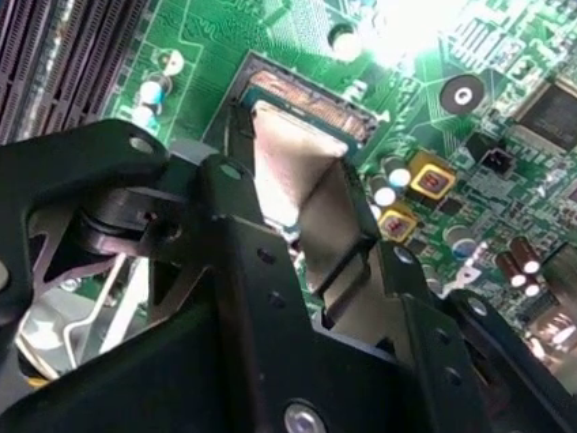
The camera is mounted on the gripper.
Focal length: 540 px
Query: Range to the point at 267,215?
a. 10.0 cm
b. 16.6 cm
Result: b
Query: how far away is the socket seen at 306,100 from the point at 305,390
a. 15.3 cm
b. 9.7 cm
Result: b
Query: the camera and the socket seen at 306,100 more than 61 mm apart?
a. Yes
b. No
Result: a
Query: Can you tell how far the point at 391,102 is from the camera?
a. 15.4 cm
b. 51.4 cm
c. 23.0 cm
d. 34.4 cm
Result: a
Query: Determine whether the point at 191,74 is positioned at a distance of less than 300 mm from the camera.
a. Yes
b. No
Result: a
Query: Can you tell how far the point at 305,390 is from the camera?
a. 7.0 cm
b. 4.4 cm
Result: a
